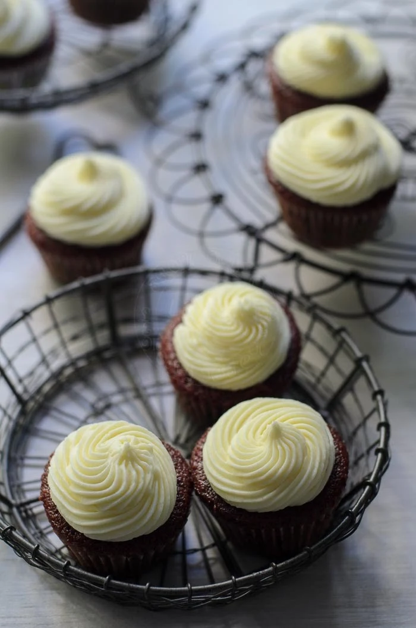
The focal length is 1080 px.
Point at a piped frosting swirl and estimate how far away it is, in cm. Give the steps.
Pixel: (335, 155)
Opposite edges: (268, 151), (400, 158)
Span in pixels = √((400 − 268)² + (158 − 151)²) = 132 px
Real span ≈ 6.9 cm
Distance from the camera = focal length × real span / span in pixels = 1080 × 6.9 / 132 = 56.5 cm
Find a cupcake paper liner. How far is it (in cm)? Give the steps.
Pixel: (277, 523)
Opposite edges: (211, 513), (335, 508)
Span in pixels = √((335 − 211)² + (513 − 508)²) = 124 px
Real span ≈ 5.3 cm
Distance from the camera = focal length × real span / span in pixels = 1080 × 5.3 / 124 = 46.2 cm
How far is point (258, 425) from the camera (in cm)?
46.9
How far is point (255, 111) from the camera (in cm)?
69.7
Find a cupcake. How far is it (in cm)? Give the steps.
Pixel: (271, 475)
Opposite edges: (245, 402), (296, 552)
Span in pixels = √((296 − 245)² + (552 − 402)²) = 158 px
Real span ≈ 6.8 cm
Distance from the camera = focal length × real span / span in pixels = 1080 × 6.8 / 158 = 46.5 cm
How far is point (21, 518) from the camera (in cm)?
49.3
